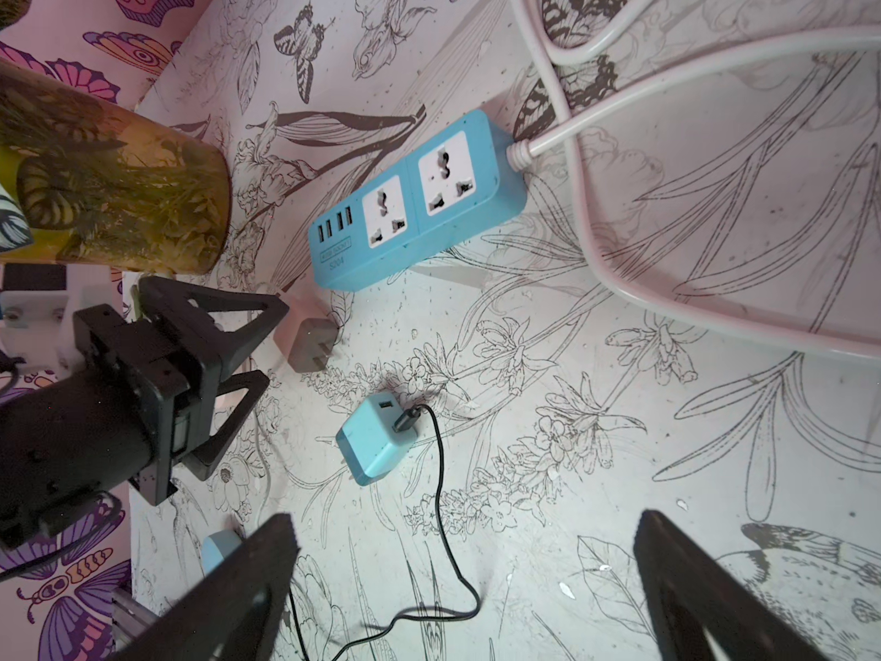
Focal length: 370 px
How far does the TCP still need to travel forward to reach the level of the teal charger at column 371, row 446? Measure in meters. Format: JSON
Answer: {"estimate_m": 0.120}
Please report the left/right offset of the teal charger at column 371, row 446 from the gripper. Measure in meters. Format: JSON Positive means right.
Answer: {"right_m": -0.061}
